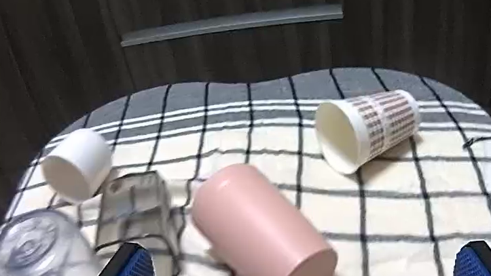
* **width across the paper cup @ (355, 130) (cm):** 6
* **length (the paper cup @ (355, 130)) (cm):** 10
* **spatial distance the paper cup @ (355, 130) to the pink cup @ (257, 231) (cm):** 14
